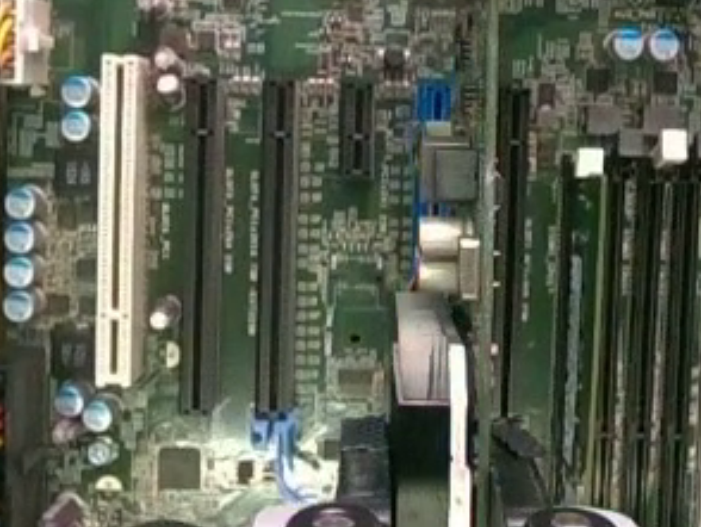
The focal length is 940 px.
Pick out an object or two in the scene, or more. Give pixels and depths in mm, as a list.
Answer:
- gpu [432, 432]: 133 mm
- green board [346, 51]: 249 mm

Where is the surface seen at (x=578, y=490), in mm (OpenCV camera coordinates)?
(63, 62, 263)

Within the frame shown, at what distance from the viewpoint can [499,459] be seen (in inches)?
5.50

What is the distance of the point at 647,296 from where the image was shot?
0.255 m

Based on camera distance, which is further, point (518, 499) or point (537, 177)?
point (537, 177)

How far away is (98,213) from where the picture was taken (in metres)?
0.244

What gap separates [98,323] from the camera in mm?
249

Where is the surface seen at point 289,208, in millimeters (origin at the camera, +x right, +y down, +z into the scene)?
(-16, -15, 254)

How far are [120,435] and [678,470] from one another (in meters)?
0.153

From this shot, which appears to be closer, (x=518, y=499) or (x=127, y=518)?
(x=518, y=499)

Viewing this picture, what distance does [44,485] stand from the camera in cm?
26.1

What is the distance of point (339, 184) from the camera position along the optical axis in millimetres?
254

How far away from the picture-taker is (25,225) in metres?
0.250

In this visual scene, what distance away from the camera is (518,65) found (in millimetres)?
249

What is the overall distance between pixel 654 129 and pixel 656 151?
0.014 m

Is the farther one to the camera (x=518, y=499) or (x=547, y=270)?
(x=547, y=270)

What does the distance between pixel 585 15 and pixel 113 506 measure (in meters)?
0.186
